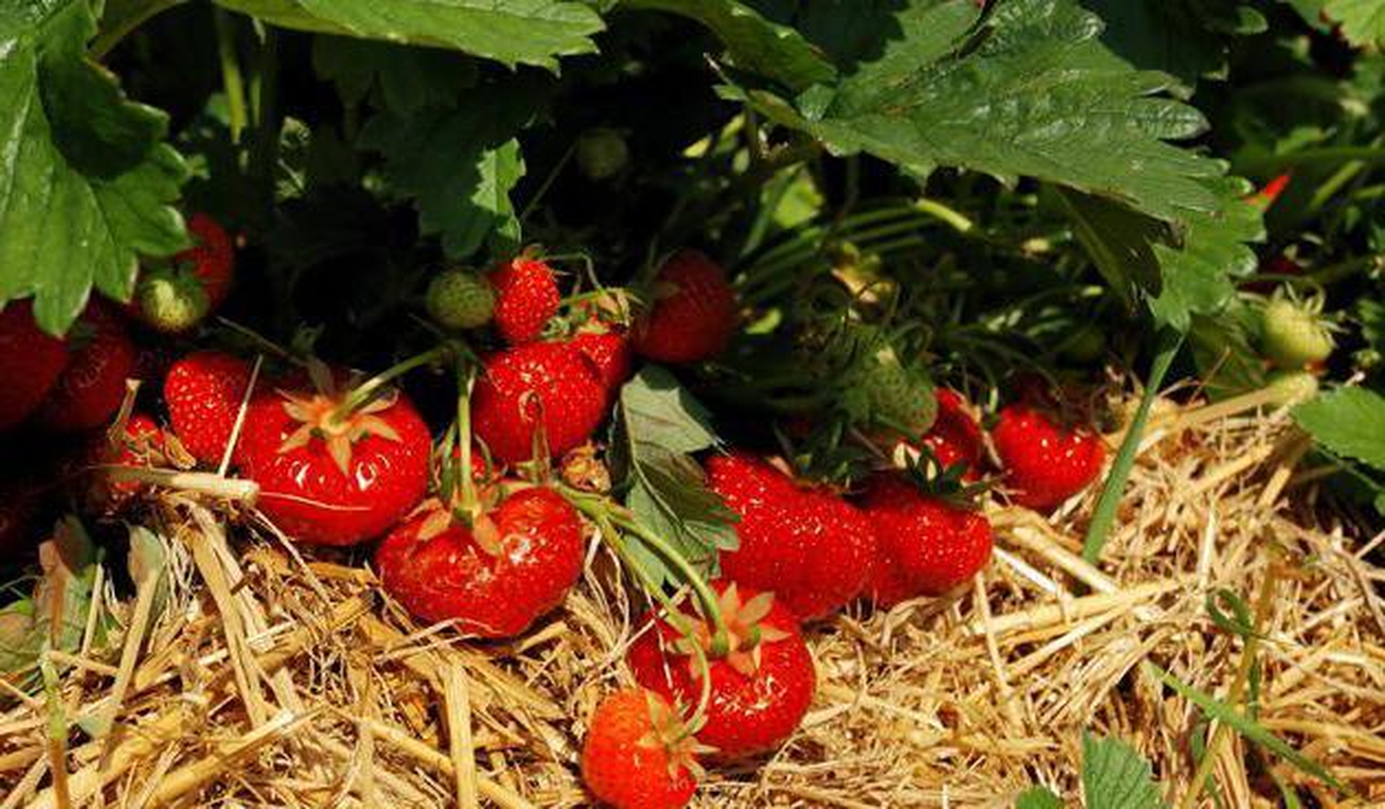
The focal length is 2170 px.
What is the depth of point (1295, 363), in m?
0.54
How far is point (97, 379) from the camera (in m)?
0.42
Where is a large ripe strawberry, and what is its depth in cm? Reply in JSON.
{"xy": [484, 563], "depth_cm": 42.6}
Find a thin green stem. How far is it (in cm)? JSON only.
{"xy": [1128, 449], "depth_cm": 48.5}
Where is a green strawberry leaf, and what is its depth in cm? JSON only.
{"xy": [669, 475], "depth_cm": 44.9}
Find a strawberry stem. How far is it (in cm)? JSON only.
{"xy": [390, 377], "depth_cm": 42.8}
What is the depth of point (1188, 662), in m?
0.50
